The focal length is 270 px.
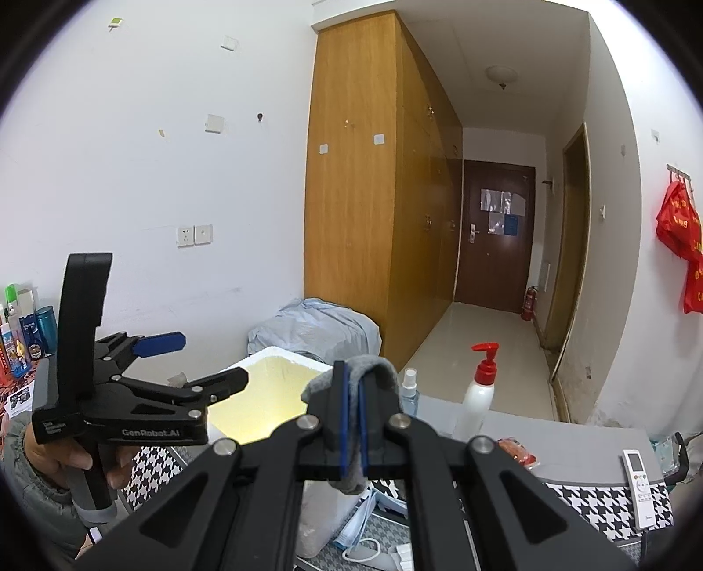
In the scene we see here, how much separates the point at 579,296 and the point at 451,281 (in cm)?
200.7

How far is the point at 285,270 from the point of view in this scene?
1.56 m

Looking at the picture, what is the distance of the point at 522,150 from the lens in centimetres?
268.8

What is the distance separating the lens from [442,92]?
1975 millimetres

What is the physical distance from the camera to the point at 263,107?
1.12 meters

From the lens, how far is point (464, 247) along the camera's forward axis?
136.35 inches

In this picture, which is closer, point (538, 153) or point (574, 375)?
point (574, 375)

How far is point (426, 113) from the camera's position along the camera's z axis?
1.59m

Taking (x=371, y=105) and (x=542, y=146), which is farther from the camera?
(x=542, y=146)

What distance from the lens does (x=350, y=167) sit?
1380 millimetres

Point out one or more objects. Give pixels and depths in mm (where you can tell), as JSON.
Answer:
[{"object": "grey tabletop", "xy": [571, 444]}, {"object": "small clear spray bottle", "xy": [410, 395]}, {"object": "white pump bottle", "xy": [479, 398], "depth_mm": 294}, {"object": "houndstooth cloth", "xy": [602, 505]}, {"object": "white remote control", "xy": [639, 488]}]

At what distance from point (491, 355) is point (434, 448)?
274mm

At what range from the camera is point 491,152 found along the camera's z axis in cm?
292.7

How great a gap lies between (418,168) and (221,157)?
1.19m

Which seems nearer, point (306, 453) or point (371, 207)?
point (306, 453)

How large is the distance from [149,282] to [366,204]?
3.698 feet

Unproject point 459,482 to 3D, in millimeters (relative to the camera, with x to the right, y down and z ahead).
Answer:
(33, 56, 63)

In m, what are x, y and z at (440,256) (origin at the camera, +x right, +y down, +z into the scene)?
(0.858, -0.410, 2.494)
